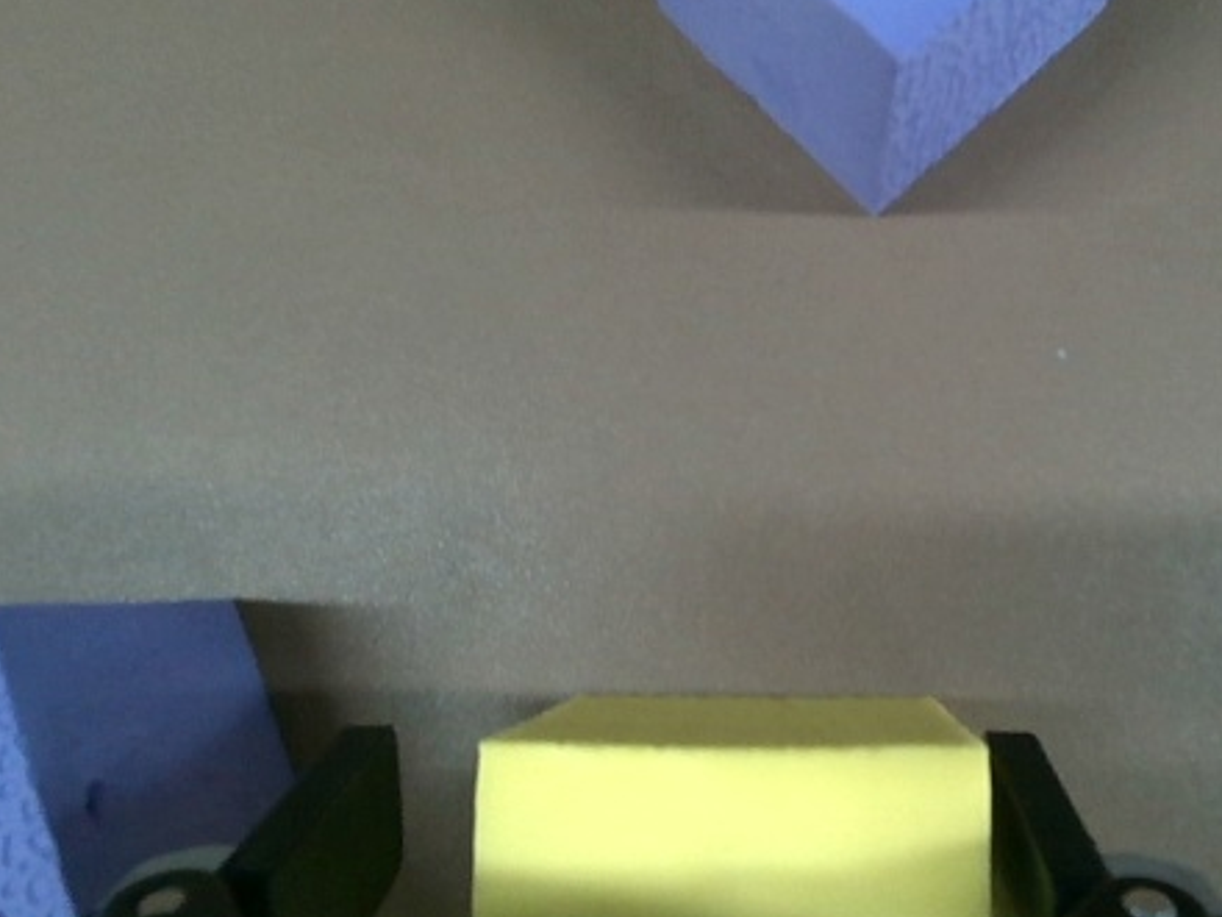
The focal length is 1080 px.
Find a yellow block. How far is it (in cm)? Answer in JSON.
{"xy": [712, 873], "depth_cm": 12.2}
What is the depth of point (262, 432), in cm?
19.7
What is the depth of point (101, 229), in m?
0.21
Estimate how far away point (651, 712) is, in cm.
16.0
